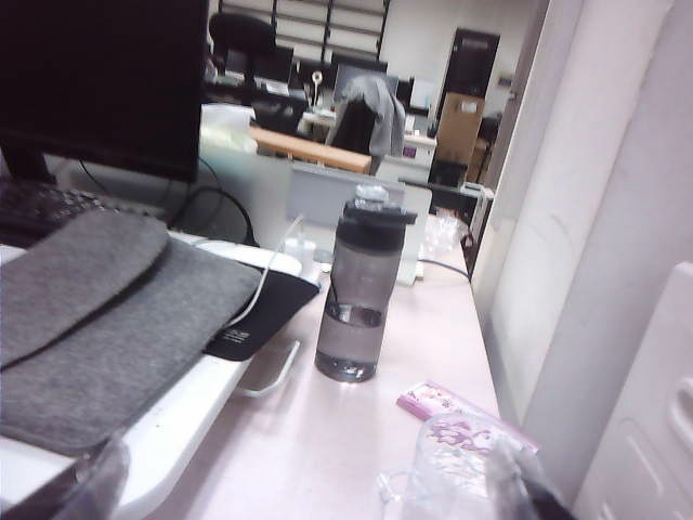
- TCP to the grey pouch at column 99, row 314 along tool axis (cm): 29
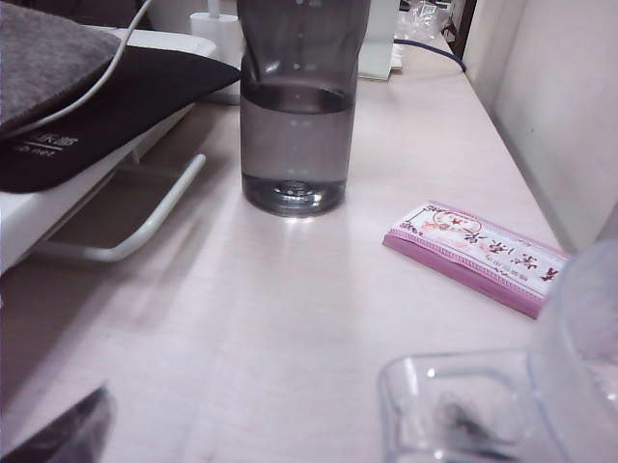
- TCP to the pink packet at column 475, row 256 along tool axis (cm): 14
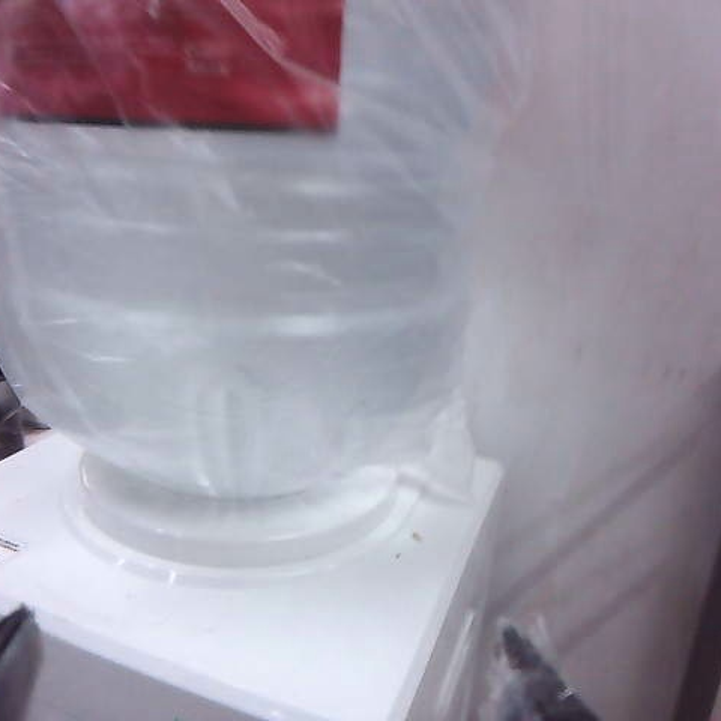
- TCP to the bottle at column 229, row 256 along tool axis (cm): 19
